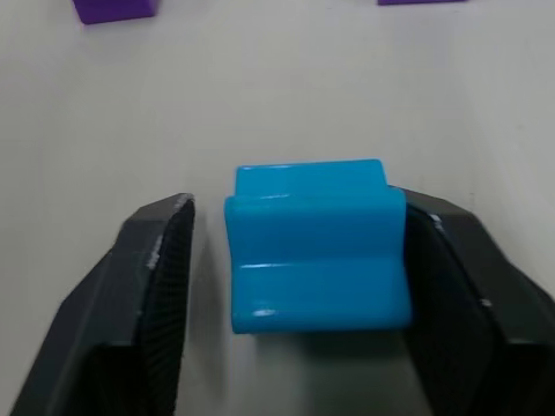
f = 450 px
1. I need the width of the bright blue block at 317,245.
About 3.2 cm.
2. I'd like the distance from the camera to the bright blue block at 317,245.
Around 8.2 cm.
